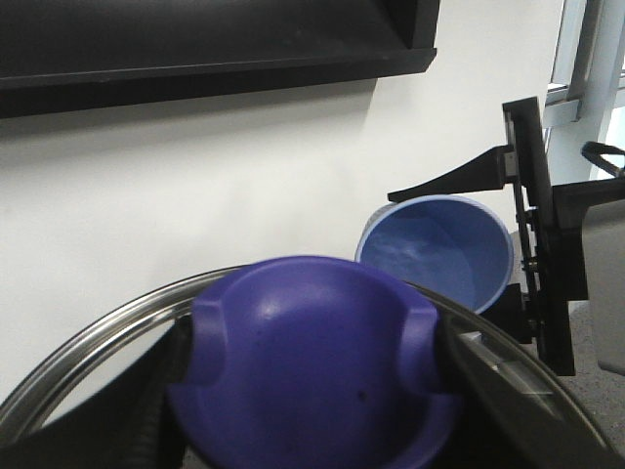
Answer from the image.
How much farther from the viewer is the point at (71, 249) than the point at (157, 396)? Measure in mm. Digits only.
291
